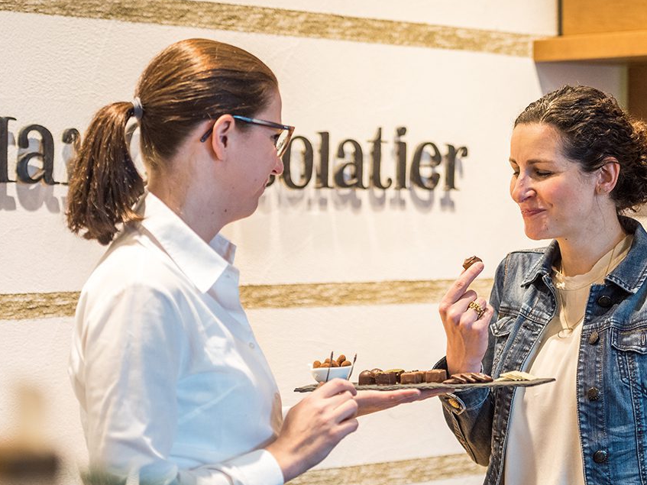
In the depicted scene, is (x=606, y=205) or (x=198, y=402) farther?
(x=606, y=205)

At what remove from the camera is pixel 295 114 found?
3.42m

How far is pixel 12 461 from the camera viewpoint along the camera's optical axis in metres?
1.61

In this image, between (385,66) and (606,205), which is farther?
(385,66)

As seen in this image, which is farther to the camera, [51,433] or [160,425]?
[51,433]

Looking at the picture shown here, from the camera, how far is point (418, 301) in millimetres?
3667

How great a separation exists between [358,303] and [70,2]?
1.32m

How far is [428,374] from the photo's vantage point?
2023 mm

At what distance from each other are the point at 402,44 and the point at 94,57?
43.4 inches

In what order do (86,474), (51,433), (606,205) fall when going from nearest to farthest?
(86,474), (606,205), (51,433)

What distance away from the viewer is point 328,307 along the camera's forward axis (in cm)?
349

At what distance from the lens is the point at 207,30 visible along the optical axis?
10.7ft

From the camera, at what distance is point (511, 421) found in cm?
218

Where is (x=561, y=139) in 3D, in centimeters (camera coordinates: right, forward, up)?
(51, 224, 22)

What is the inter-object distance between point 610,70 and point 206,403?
3.06m

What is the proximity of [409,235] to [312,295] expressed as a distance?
44 cm

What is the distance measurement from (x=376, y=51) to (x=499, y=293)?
55.0 inches

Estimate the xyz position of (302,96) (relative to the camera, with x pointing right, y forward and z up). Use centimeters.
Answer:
(-7, 344, 47)

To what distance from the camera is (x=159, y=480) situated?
50.5 inches

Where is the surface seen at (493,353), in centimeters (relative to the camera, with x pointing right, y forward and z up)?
(38, 236, -25)

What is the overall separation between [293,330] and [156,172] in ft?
6.12

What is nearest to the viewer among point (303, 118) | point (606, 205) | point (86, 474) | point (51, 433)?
point (86, 474)

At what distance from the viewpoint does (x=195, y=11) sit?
3235 mm
